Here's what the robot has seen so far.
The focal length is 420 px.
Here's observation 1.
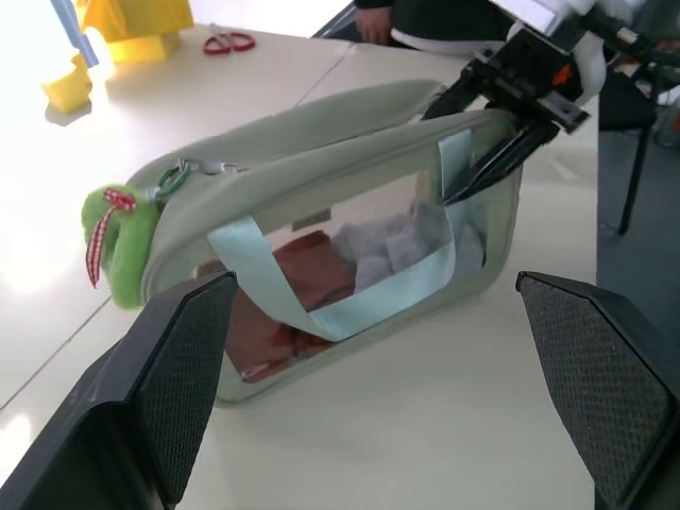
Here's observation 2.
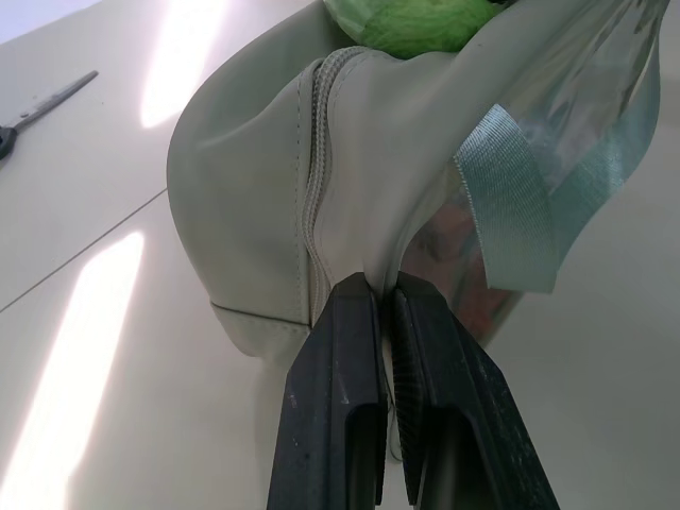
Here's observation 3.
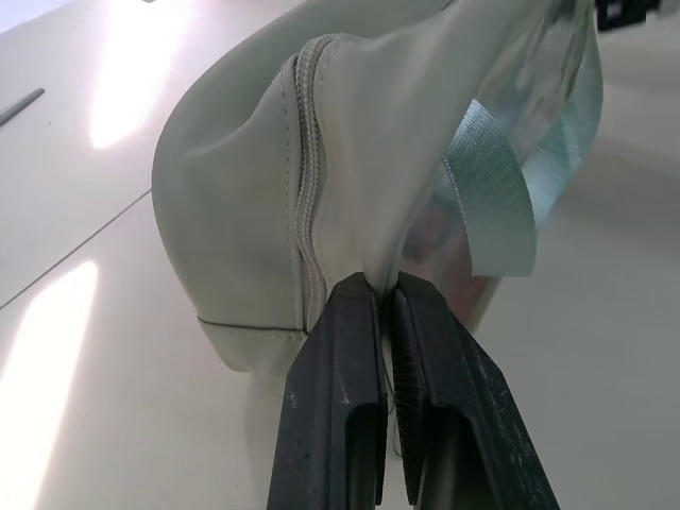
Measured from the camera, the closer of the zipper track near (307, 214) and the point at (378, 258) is the point at (378, 258).
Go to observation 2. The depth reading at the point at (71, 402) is 0.213 meters.
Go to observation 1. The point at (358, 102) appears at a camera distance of 0.276 meters.
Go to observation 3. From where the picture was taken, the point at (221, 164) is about 0.119 meters away.
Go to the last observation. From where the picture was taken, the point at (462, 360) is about 0.067 meters away.
